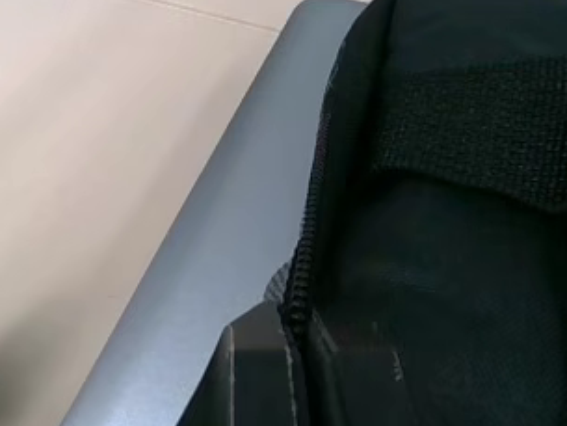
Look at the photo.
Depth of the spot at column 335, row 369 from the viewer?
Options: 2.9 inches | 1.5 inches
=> 2.9 inches
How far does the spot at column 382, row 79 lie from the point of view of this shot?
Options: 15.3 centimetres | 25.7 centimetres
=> 15.3 centimetres
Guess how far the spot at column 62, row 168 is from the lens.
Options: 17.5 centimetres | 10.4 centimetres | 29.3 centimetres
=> 29.3 centimetres
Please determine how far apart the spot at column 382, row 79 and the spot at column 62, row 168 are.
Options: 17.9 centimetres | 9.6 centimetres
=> 17.9 centimetres
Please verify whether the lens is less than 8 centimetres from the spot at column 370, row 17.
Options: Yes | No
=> No
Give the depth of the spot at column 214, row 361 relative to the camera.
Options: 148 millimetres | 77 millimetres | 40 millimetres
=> 77 millimetres
